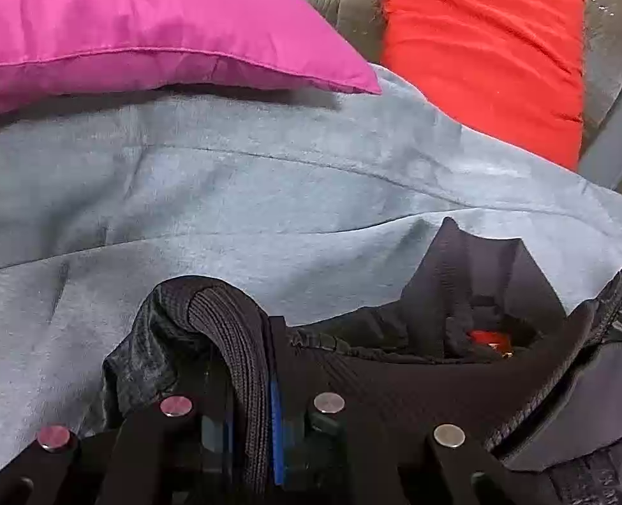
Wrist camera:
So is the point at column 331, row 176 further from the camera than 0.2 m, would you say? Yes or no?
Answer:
yes
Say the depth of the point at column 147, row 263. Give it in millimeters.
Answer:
257 mm
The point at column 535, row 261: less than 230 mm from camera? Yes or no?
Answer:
no
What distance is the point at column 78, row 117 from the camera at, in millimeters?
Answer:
257 mm
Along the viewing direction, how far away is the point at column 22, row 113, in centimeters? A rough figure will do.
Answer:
24 cm
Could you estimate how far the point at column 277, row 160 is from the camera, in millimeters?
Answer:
300 mm
